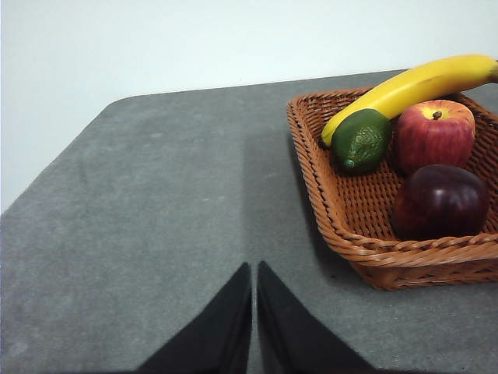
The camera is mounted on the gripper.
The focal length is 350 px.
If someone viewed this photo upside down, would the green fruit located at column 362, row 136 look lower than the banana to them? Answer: no
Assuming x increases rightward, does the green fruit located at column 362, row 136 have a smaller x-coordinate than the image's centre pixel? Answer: no
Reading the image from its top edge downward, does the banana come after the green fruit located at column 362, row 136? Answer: no
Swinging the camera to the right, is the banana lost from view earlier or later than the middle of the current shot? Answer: later
